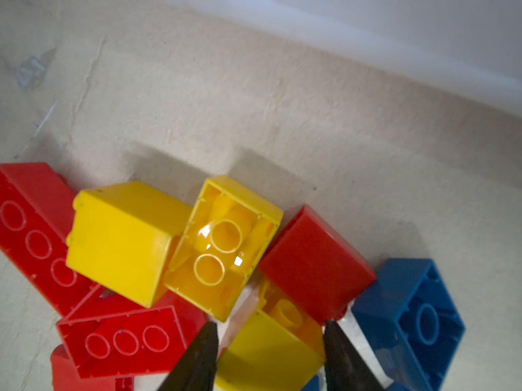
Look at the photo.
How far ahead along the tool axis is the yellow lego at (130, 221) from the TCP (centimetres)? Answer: Around 1.5 cm.
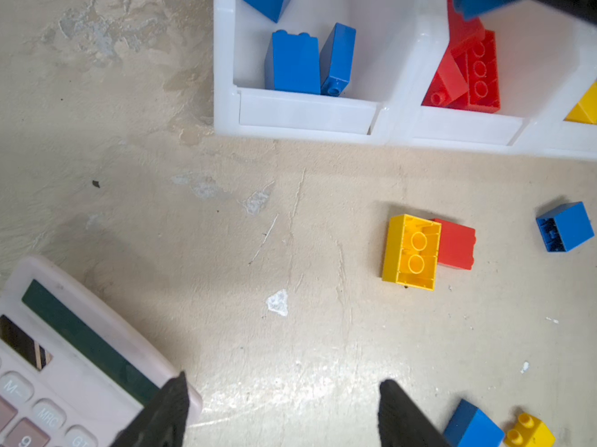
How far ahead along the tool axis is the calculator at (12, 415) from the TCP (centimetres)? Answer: Around 4.1 cm.
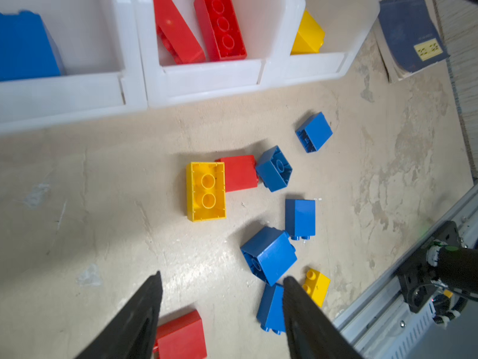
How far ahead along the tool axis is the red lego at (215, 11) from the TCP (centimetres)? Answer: Around 17.2 cm.
